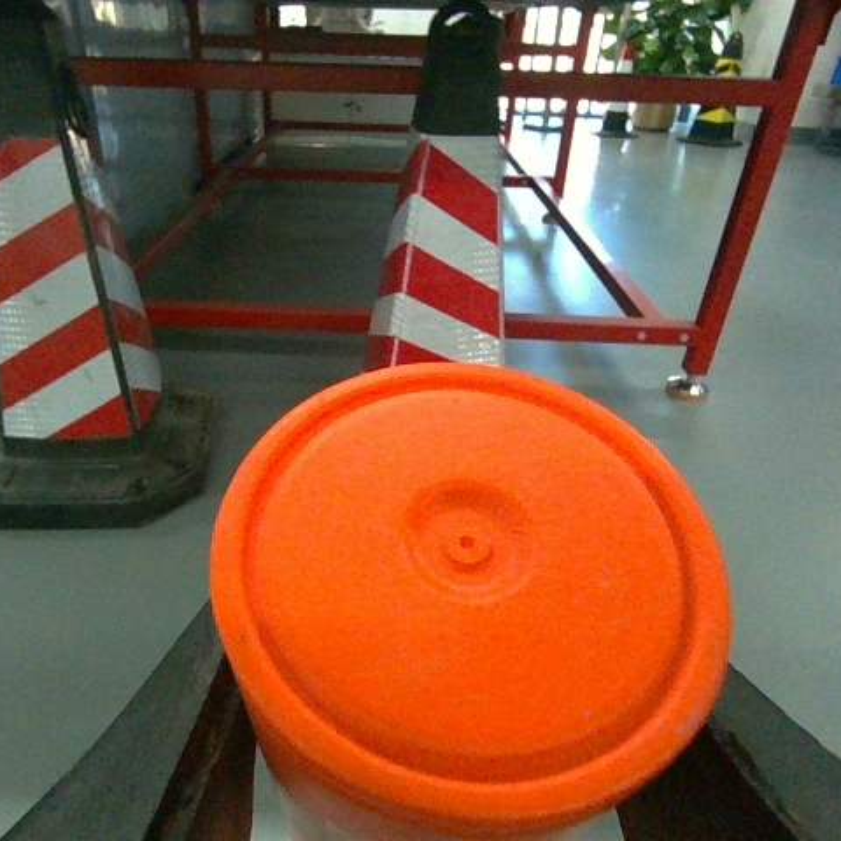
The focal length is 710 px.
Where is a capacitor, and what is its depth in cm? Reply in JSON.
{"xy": [472, 580], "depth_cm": 6.5}
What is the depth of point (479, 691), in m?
0.061
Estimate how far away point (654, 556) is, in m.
0.065
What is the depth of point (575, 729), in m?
0.060
